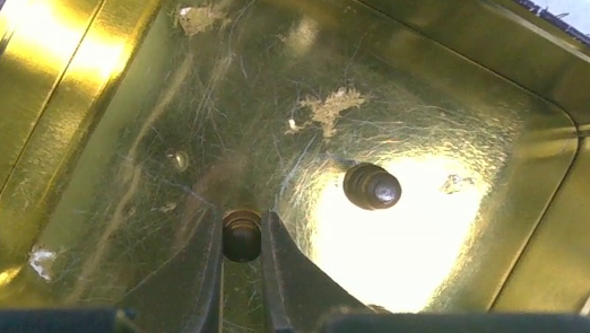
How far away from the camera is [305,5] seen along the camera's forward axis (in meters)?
0.168

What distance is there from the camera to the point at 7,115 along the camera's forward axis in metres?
0.143

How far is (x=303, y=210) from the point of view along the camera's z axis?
0.552 ft

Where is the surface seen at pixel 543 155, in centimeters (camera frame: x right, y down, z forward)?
(8.4, -0.4, 17.1)

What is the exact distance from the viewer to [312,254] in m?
0.169

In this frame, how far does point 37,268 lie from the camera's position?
16.5cm

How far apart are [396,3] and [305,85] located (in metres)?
0.039

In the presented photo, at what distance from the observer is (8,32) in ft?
0.407

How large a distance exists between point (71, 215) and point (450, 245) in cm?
13.2

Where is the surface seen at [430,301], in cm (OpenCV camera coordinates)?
(4.6, 4.6, 17.0)

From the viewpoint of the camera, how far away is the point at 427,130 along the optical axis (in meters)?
0.170

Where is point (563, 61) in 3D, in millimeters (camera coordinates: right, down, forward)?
(72, -28, 136)

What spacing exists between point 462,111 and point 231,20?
0.085 metres

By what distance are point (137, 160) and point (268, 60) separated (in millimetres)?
58

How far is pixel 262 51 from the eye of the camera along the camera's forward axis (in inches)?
6.60

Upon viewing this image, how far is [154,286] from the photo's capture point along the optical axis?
8.5cm

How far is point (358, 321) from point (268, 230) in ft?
0.285
